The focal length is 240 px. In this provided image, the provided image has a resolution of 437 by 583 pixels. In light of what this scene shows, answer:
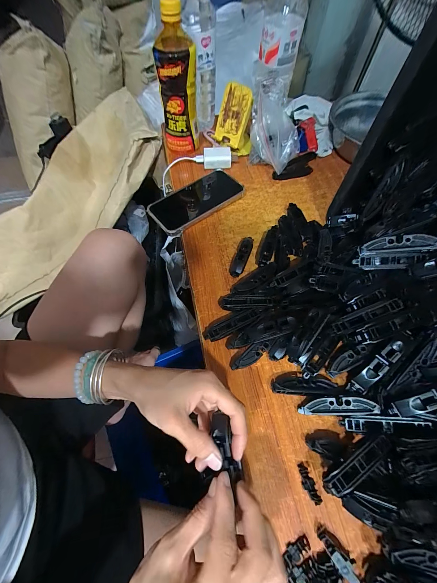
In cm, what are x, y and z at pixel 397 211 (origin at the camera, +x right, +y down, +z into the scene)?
(21.0, -8.9, 30.3)

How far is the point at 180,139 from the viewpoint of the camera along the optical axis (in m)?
0.503

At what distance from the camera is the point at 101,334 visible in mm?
341

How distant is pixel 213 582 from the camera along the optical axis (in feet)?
0.424

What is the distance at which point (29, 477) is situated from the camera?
25.4 centimetres

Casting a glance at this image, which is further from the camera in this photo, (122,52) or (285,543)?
(122,52)

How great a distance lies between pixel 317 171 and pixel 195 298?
1.186 ft

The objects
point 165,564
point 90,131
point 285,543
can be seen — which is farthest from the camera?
point 90,131

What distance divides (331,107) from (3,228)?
0.830m

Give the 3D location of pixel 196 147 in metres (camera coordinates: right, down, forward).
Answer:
(-0.050, -0.293, 0.528)

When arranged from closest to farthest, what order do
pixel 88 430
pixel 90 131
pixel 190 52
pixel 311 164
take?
pixel 88 430 → pixel 190 52 → pixel 311 164 → pixel 90 131

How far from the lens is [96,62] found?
1.015 metres

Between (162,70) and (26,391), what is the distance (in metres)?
0.505

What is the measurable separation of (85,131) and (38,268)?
0.408 m

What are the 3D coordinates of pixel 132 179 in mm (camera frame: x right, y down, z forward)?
(-220, -274, 619)

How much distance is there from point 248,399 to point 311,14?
1664mm

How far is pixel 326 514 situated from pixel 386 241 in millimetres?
304

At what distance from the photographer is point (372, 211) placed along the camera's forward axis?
1.093 feet

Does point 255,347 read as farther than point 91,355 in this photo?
Yes

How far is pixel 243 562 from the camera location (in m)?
0.141

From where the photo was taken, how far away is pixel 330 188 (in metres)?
0.478

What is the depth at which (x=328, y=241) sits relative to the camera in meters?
0.365
